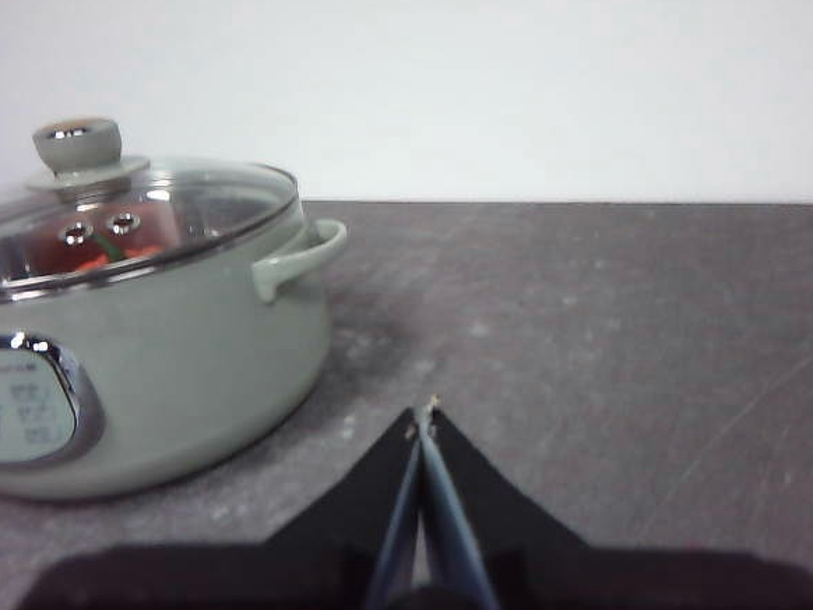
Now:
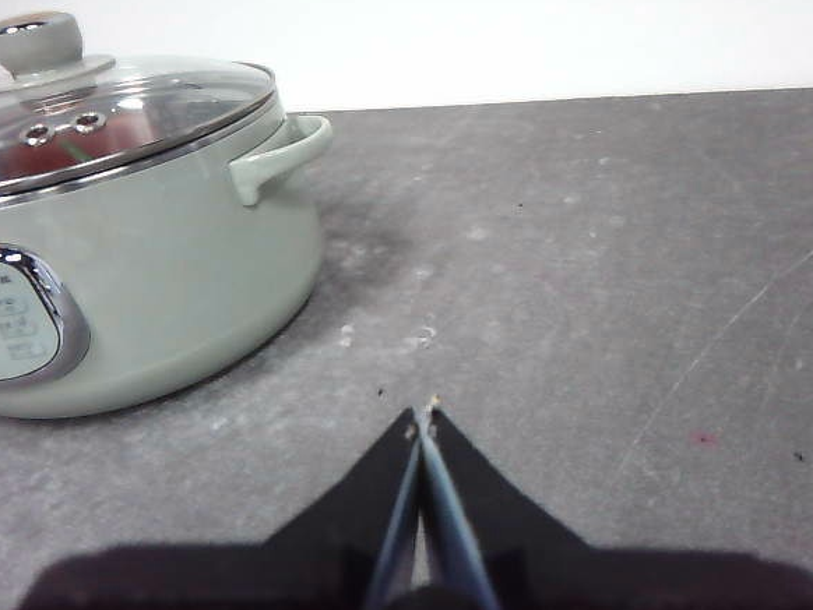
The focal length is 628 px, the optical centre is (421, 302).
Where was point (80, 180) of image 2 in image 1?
[112, 278]
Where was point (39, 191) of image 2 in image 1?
[72, 287]
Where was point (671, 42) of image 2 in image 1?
[664, 155]
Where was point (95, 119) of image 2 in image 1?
[131, 221]
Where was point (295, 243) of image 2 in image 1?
[305, 336]
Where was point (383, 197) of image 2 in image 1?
[388, 288]
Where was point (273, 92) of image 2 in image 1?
[294, 198]
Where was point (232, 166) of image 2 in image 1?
[254, 267]
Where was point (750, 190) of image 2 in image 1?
[740, 301]
